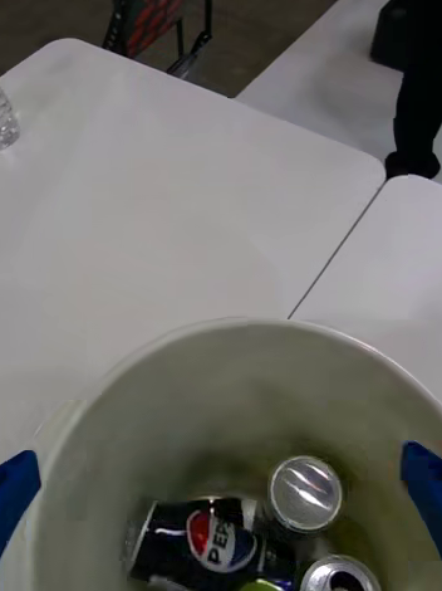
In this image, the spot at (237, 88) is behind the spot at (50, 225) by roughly 145.1 centimeters.
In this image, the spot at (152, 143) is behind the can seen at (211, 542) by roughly 40.0 centimeters.
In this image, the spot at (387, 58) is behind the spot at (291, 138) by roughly 141.2 centimeters.
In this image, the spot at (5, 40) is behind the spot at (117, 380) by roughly 199.9 centimeters.
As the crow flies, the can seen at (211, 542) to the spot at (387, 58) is 224.3 centimeters.
